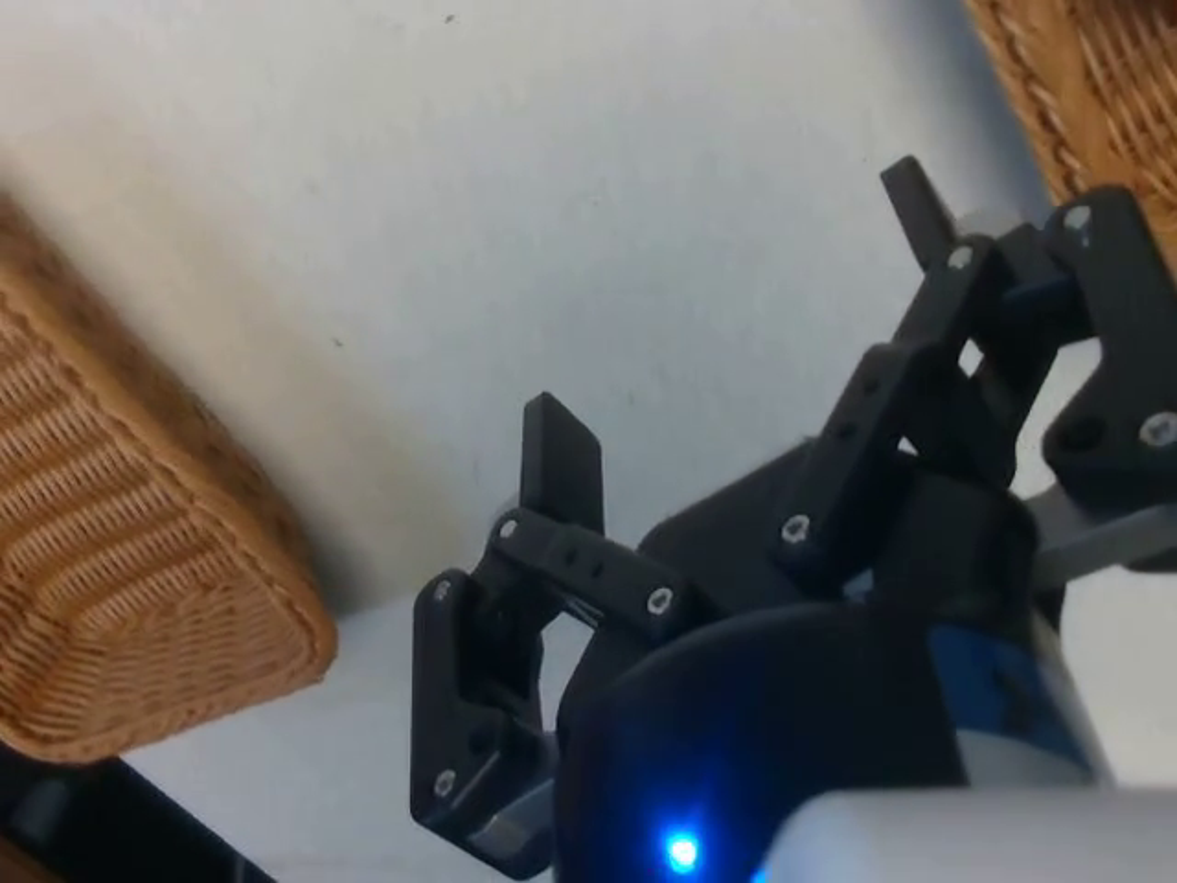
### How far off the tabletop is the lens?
395mm

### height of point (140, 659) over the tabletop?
30mm

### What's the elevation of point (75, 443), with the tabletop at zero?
29mm

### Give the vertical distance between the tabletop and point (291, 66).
0mm

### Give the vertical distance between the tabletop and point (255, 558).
66mm

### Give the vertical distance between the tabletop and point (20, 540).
15mm

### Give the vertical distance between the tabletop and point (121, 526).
16mm

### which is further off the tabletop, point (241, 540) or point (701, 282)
point (241, 540)

